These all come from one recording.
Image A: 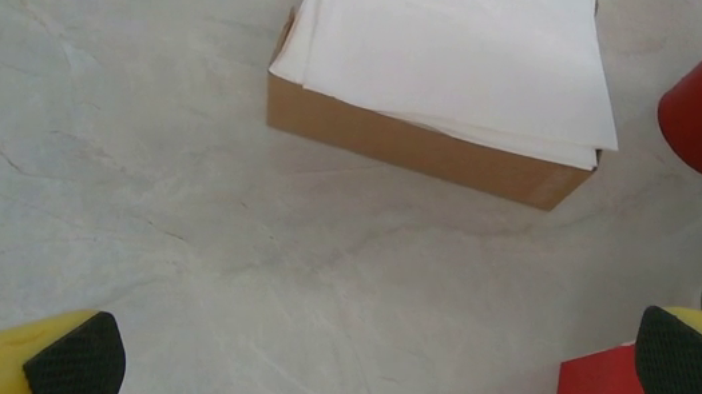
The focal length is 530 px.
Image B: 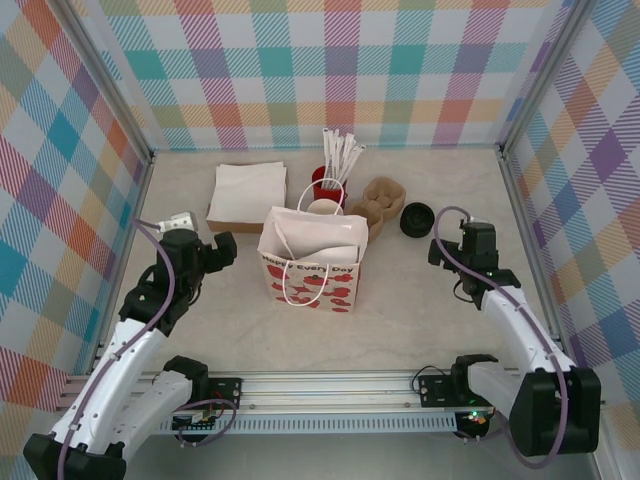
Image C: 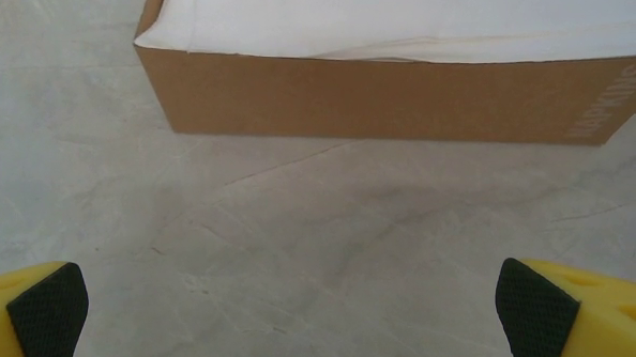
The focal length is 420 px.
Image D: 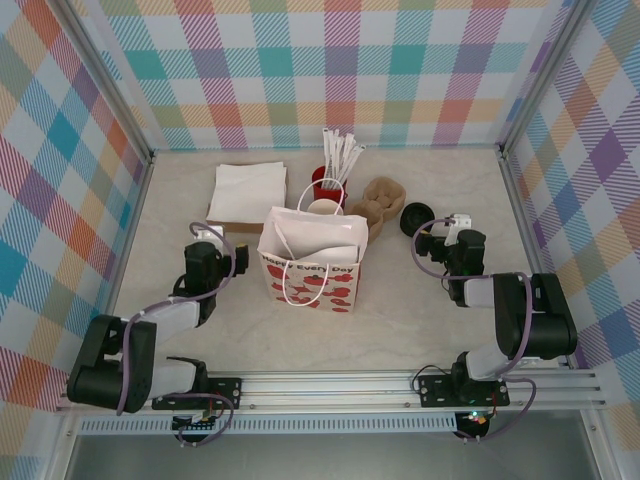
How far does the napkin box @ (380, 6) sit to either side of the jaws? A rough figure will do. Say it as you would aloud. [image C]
Three centimetres to the right.
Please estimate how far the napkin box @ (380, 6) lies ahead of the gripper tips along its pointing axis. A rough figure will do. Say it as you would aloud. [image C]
Nine centimetres.
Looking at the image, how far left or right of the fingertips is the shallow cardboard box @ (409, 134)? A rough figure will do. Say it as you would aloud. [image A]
Two centimetres to the right.
